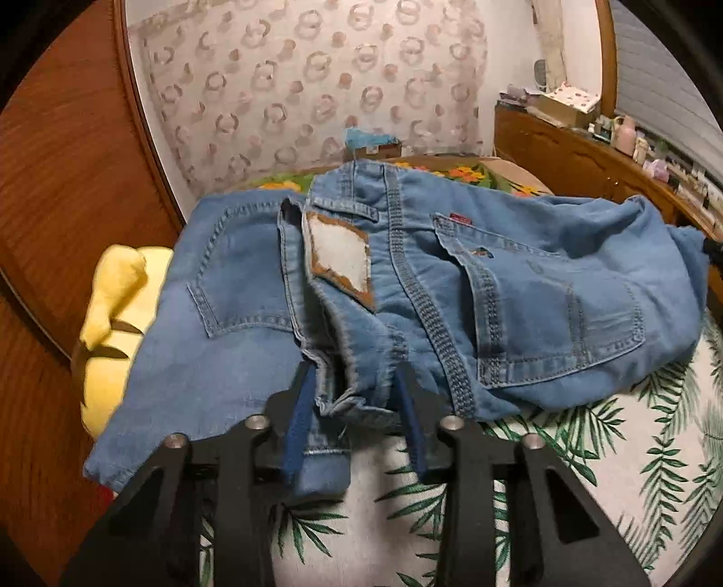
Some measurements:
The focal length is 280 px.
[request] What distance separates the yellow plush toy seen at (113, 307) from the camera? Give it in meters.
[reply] 0.317 m.
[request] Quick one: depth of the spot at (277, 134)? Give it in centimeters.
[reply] 151.2 cm.
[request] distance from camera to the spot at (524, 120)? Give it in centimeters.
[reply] 128.1 cm.
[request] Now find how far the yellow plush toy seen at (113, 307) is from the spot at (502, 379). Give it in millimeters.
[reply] 496 mm.
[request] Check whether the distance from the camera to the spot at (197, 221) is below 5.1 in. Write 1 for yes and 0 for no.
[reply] 0
